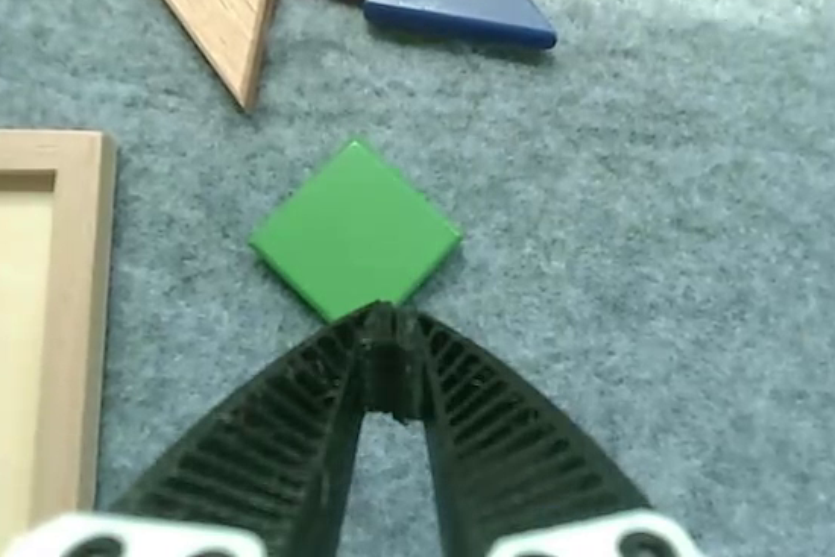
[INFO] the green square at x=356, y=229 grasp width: 3.5 cm.
